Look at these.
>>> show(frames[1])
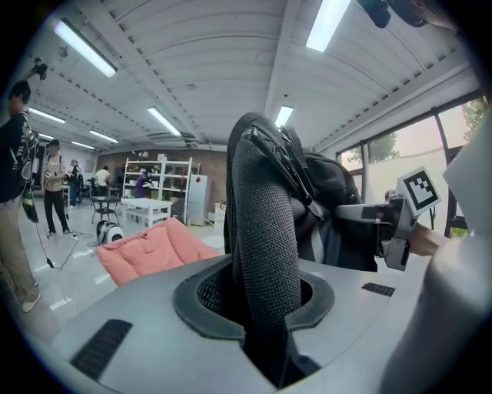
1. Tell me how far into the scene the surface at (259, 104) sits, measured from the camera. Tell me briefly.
It's about 1.94 m away.
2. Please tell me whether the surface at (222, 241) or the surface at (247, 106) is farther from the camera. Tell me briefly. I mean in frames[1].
The more distant is the surface at (247, 106).
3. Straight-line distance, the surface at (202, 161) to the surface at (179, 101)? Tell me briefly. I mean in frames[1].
2.22 m or so.
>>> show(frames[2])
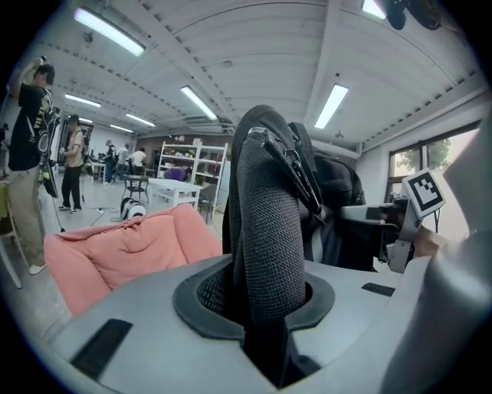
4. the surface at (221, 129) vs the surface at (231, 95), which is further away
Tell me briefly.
The farther one is the surface at (221, 129).
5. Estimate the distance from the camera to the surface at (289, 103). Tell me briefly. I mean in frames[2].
1.97 m, roughly.
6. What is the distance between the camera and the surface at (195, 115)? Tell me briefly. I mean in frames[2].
Looks like 3.11 m.
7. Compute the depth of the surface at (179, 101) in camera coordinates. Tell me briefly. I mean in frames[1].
Roughly 1.84 m from the viewpoint.
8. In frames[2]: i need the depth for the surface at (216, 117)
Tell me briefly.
The surface at (216, 117) sits about 2.61 m away.
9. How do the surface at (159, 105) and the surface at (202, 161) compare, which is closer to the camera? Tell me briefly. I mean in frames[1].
Going with the surface at (159, 105).
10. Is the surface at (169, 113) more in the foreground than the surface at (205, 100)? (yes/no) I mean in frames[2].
No.
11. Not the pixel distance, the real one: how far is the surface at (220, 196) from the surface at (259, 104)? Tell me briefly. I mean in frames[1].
I'd say 2.96 m.
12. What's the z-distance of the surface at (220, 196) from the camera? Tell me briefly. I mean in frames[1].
The camera is 3.94 m from the surface at (220, 196).
